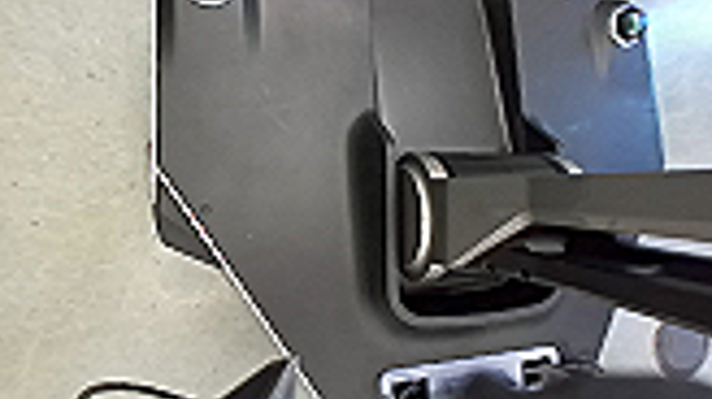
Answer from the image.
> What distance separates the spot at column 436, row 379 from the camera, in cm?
around 41 centimeters
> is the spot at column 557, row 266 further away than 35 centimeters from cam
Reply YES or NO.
NO
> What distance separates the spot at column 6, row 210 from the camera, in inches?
around 23 inches
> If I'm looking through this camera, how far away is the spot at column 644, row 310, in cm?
around 21 centimeters
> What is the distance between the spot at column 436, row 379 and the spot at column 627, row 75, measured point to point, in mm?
around 483 millimeters
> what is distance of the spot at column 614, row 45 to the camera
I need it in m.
around 0.55 meters
